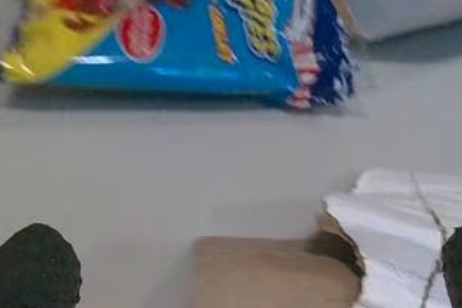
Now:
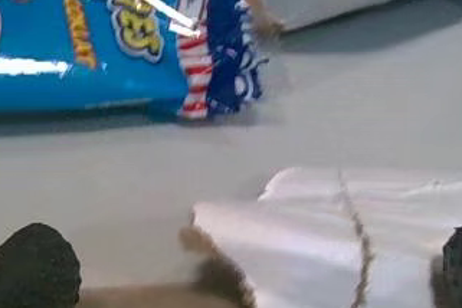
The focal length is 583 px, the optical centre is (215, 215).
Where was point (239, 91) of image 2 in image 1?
[336, 88]
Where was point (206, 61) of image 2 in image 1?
[312, 64]
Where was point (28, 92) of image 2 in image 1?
[181, 80]
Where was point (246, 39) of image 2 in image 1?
[343, 50]
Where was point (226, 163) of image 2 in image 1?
[325, 143]
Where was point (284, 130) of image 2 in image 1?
[367, 121]
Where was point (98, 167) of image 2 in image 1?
[230, 139]
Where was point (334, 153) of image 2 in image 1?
[406, 142]
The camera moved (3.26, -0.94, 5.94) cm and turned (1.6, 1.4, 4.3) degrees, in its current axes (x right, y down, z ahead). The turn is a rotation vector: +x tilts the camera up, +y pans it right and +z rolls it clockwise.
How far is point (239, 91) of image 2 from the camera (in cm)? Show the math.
In image 1: (336, 88)
Lens distortion: small
Without the rotation = (336, 88) rotated by (-1.6, -1.4, -4.3) degrees = (311, 97)
Parallax in x = 311 − 239 = 72 px
Pixels from centre = 311 − 215 = 96 px
Depth = (focal length × move right − pixels from centre × move ahead) ÷ parallax = (583 × 3.26 − 96 × 5.94) ÷ 72 = (1900.58 − 570.24) ÷ 72 = 1330.34 ÷ 72 = 18.5 cm
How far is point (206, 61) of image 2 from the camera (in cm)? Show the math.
In image 1: (312, 64)
Lens distortion: small
Without the rotation = (312, 64) rotated by (-1.6, -1.4, -4.3) degrees = (286, 76)
Parallax in x = 286 − 206 = 80 px
Pixels from centre = 286 − 215 = 71 px
Depth = (focal length × move right − pixels from centre × move ahead) ÷ parallax = (583 × 3.26 − 71 × 5.94) ÷ 80 = (1900.58 − 421.74) ÷ 80 = 1478.84 ÷ 80 = 18.5 cm
